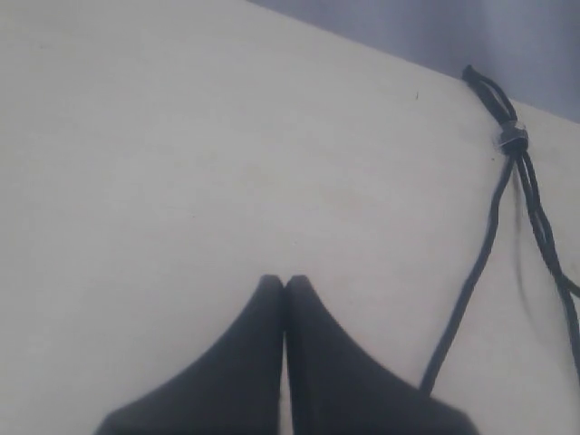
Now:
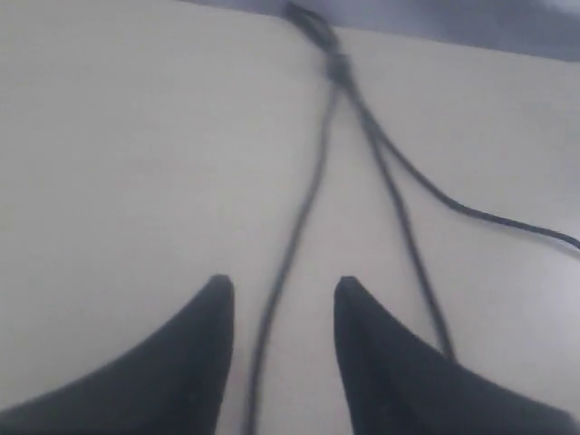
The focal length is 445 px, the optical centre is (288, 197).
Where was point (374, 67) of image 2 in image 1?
[553, 151]
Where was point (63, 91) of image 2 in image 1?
[264, 112]
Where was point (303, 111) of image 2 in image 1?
[473, 179]
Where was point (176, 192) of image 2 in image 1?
[345, 228]
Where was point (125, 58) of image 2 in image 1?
[317, 93]
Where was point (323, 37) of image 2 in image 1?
[502, 109]
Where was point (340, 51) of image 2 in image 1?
[516, 125]
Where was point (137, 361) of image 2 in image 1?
on the gripper
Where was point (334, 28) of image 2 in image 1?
[514, 102]
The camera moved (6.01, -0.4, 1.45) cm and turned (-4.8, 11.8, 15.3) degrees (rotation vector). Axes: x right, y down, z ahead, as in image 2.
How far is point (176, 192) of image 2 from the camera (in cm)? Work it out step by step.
Same point in image 1: (345, 228)
Lens distortion: small
Corrected for the turn = (345, 228) rotated by (4.8, -11.8, -15.3) degrees = (255, 187)
Parallax in x = 255 - 176 = 79 px
Pixels from centre = 255 - 288 = -33 px
Depth = (focal length · move right - pixels from centre · move ahead) / parallax = (445 · 6.01 - (-33) · 1.45) / 79 = (2674.45 - (-47.85)) / 79 = 2722.3 / 79 = 34.5 cm
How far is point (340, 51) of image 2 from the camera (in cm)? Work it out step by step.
Same point in image 1: (516, 125)
Lens distortion: small
Corrected for the turn = (516, 125) rotated by (4.8, -11.8, -15.3) degrees = (385, 50)
Parallax in x = 385 - 340 = 45 px
Pixels from centre = 385 - 288 = 97 px
Depth = (focal length · move right - pixels from centre · move ahead) / parallax = (445 · 6.01 - 97 · 1.45) / 45 = (2674.45 - 140.65) / 45 = 2533.8 / 45 = 56.3 cm
